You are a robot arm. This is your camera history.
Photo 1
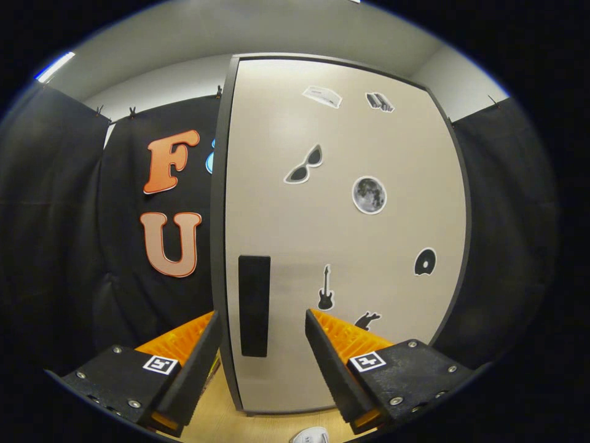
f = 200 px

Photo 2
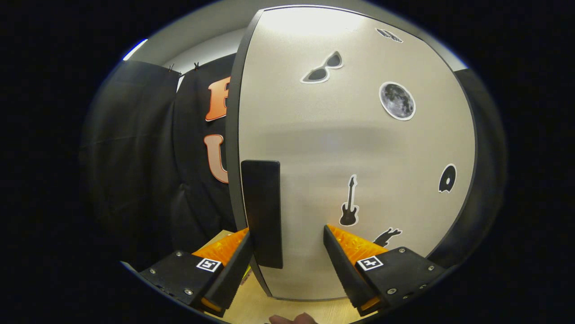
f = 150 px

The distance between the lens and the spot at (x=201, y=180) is 0.746 meters.
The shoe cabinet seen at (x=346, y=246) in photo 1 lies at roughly 0.213 meters from the camera.
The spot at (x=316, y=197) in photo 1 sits 0.211 meters from the camera.
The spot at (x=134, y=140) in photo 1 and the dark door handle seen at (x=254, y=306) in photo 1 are 1.046 meters apart.
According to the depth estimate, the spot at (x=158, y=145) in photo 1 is 0.680 meters from the camera.
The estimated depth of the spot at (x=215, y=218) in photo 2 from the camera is 0.781 meters.
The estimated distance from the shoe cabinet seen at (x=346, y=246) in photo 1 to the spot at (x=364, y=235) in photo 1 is 0.026 meters.
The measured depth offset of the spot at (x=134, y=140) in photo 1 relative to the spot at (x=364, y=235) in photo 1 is 0.458 meters.
